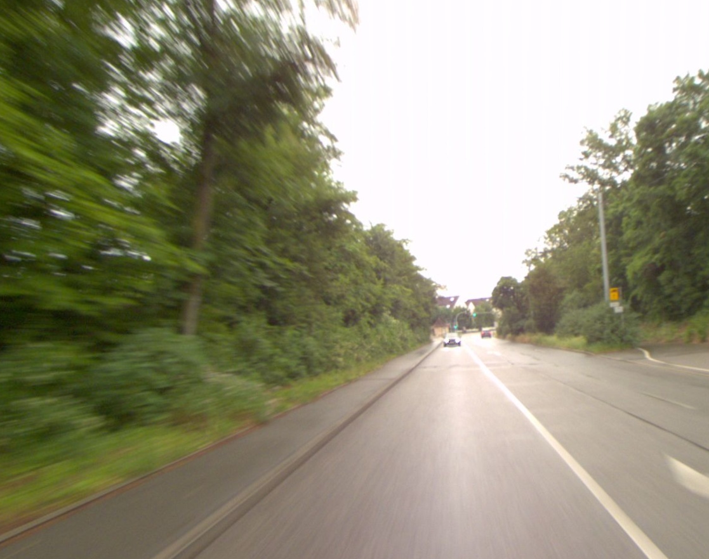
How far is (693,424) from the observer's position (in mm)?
8235

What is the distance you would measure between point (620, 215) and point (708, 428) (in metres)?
40.1

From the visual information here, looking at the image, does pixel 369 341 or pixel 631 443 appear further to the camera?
pixel 369 341

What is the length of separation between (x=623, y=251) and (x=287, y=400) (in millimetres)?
37582

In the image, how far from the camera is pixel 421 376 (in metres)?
22.0

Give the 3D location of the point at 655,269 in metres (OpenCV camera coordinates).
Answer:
(21.01, -0.77, 37.31)

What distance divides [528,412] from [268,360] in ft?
23.3

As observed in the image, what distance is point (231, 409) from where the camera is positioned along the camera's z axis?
9.90 metres

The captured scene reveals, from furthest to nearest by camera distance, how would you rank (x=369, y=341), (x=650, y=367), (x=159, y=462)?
(x=369, y=341) > (x=650, y=367) > (x=159, y=462)

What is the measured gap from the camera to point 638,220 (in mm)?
41503

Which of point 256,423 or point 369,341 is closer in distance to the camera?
point 256,423

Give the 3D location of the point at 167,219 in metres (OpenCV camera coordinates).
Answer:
(-3.59, -1.15, 12.73)

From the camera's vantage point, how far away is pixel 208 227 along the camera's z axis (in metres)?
12.9

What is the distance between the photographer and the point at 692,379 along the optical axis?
14442 mm

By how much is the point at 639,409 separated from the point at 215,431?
7569 mm

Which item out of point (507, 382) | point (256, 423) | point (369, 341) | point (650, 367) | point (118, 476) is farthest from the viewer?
point (369, 341)

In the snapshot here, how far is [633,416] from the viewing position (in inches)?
372

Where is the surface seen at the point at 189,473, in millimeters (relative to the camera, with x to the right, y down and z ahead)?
(-1886, 2336, 7151)

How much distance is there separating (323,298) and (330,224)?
521cm

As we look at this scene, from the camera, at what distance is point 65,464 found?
741cm

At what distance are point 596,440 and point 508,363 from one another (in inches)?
734

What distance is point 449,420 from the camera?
34.3 ft

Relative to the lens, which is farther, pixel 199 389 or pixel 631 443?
pixel 199 389
